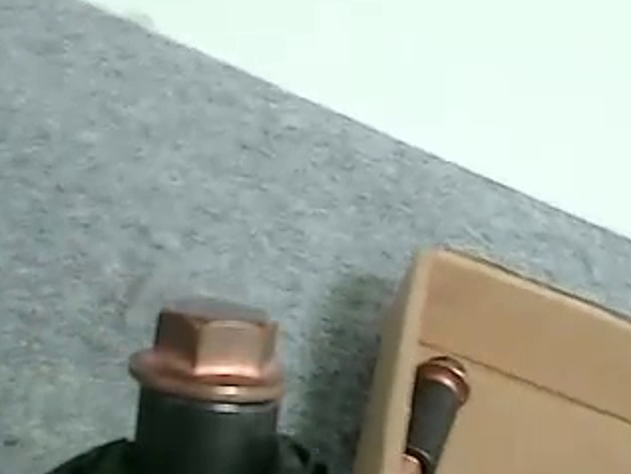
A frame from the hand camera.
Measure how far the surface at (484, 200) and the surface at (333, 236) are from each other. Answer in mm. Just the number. 103
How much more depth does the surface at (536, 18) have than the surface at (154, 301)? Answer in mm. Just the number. 117
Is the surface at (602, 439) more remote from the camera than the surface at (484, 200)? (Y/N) N
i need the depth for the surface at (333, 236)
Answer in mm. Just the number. 371
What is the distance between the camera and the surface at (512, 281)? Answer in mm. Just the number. 312
